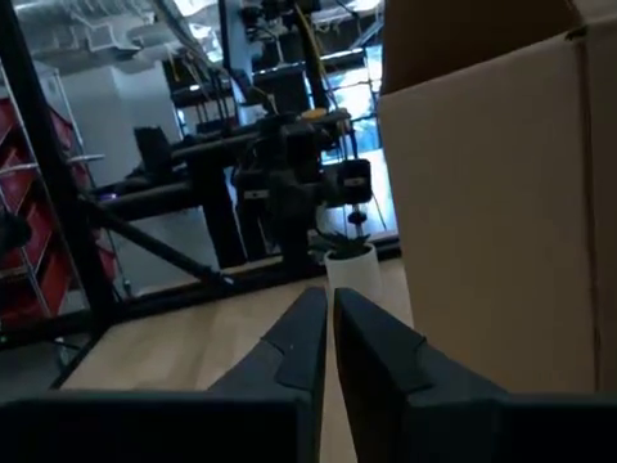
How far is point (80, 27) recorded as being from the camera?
330.6 cm

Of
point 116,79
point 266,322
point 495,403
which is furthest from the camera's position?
point 116,79

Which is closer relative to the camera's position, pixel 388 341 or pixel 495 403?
pixel 495 403

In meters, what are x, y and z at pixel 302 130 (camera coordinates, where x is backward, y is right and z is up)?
(-0.583, -0.009, 0.141)

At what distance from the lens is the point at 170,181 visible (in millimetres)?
1051

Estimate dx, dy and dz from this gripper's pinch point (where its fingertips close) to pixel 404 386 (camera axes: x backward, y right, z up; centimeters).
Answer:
(5.0, 0.9, -0.3)

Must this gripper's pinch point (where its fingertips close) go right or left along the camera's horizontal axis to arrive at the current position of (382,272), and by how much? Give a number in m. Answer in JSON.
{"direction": "right", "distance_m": 0.124}

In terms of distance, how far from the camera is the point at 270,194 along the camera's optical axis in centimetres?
56.3

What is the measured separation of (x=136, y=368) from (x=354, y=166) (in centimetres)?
41.1

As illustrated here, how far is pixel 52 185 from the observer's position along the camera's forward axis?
63.3 centimetres

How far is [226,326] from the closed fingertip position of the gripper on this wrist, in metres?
0.564

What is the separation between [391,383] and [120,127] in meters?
3.970

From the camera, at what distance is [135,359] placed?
0.586 m

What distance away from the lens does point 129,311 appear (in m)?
0.755

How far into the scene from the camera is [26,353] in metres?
0.685

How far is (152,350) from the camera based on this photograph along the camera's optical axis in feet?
1.982

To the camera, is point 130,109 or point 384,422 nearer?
point 384,422

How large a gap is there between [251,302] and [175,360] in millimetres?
188

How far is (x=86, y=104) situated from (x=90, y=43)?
1.641 feet

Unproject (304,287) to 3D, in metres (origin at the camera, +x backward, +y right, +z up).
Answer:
(-0.736, -0.009, -0.099)

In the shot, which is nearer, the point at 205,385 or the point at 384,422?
the point at 384,422

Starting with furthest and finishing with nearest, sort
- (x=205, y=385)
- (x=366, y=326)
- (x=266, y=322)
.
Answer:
(x=266, y=322) → (x=205, y=385) → (x=366, y=326)

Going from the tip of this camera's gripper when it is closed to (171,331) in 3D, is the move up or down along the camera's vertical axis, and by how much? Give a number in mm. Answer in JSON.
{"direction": "down", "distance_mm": 142}

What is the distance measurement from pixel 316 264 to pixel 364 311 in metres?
0.689

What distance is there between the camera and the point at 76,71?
3.396 m

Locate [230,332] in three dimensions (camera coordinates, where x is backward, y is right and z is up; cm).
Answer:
(-61.8, -11.7, -15.1)

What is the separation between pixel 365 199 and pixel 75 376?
48.3 cm
